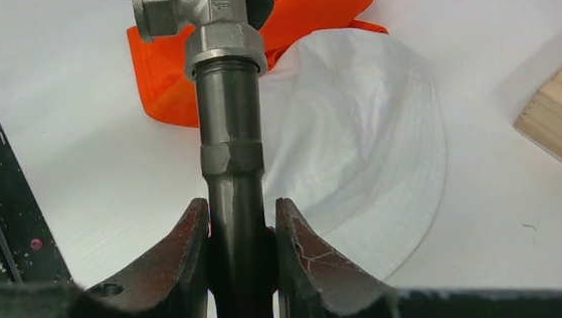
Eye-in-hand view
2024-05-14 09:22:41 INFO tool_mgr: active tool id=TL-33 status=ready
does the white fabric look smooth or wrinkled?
It's wrinkled, with soft creases and folds across it.
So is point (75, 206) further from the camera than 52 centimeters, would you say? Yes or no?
No
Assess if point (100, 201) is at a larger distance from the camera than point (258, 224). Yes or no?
Yes
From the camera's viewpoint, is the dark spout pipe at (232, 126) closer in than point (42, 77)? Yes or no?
Yes
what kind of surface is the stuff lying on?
A plain white, flat surface, probably a tabletop.
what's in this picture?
A gripper's two fingers hold a dark grey pipe-like metal piece with fittings, over a white surface with a white rounded cloth, some orange fabric and a bit of light wood at the right edge.
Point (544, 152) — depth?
36.6 centimeters
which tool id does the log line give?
TL-33
